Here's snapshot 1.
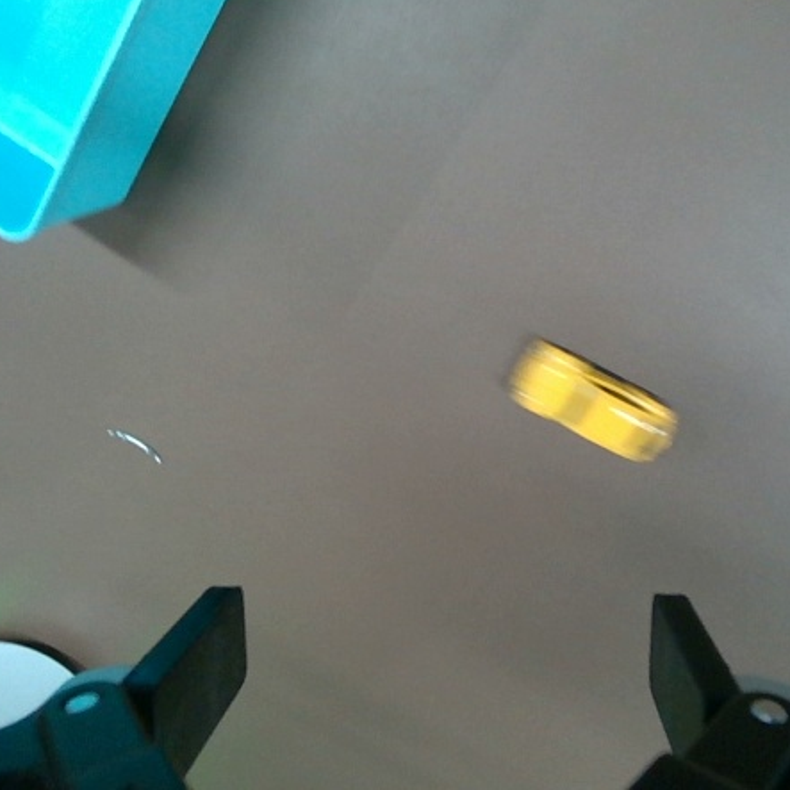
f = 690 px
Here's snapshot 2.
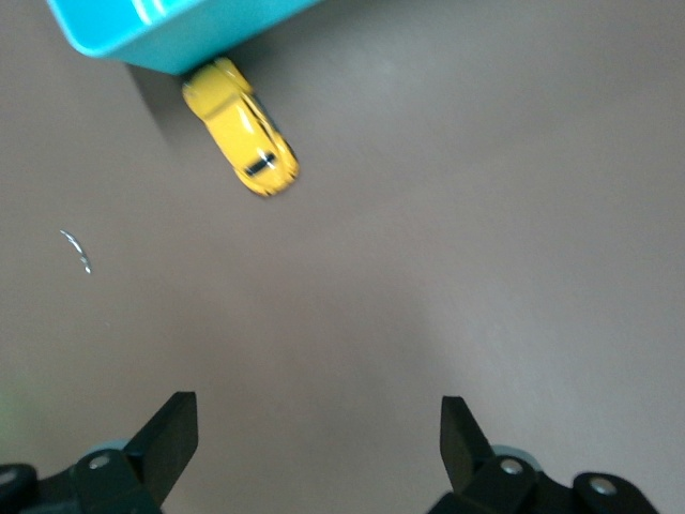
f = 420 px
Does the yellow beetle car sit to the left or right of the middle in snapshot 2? left
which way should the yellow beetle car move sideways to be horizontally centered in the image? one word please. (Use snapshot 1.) left
